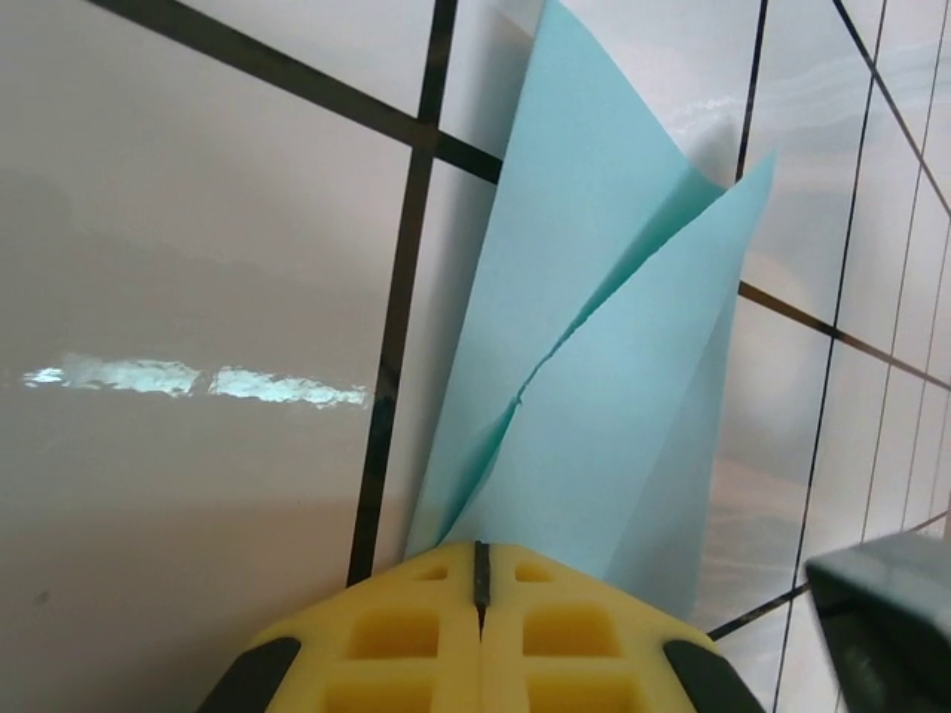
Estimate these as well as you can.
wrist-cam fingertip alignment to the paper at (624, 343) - 2.9cm right / 2.3cm up
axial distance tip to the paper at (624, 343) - 3.8cm
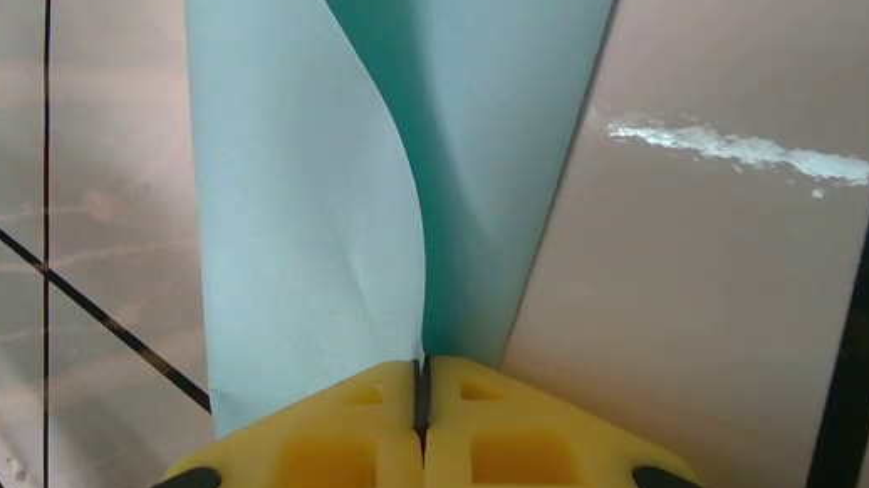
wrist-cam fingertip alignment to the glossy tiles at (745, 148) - 3.3cm right / 4.3cm up
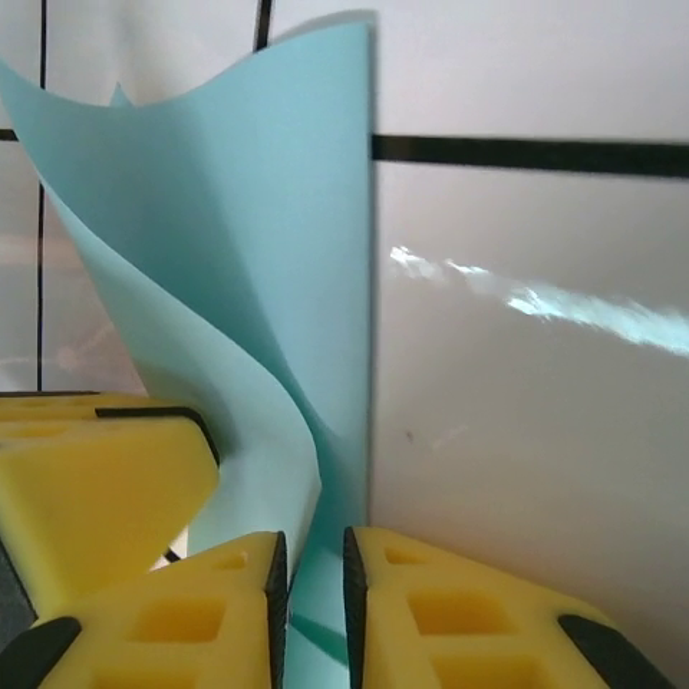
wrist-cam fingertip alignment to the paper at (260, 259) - 1.0cm left / 4.0cm up
